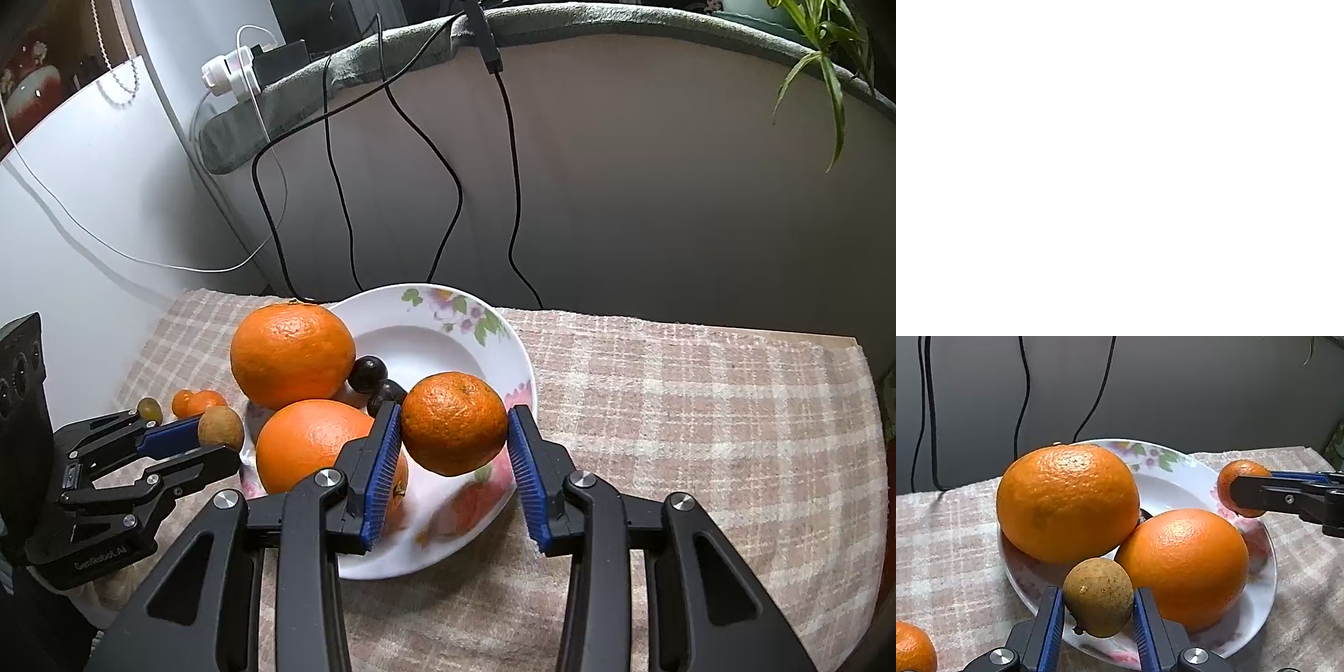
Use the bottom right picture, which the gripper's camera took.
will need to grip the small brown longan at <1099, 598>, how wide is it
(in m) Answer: about 0.025 m
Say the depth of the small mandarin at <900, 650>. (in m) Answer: about 0.114 m
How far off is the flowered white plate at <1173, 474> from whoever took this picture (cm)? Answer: about 24.5 cm
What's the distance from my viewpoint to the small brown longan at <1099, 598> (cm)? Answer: about 10.8 cm
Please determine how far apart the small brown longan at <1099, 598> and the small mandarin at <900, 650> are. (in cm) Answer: about 9.6 cm
